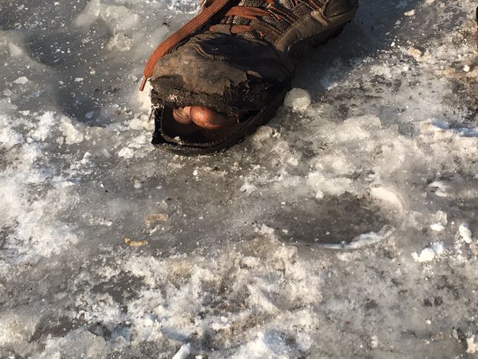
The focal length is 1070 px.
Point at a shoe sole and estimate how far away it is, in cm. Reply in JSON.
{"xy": [236, 129], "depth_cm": 81.4}
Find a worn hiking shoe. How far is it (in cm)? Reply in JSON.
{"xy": [246, 42], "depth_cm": 84.2}
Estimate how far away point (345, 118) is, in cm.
84.5
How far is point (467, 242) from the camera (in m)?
0.738
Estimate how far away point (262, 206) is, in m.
0.779
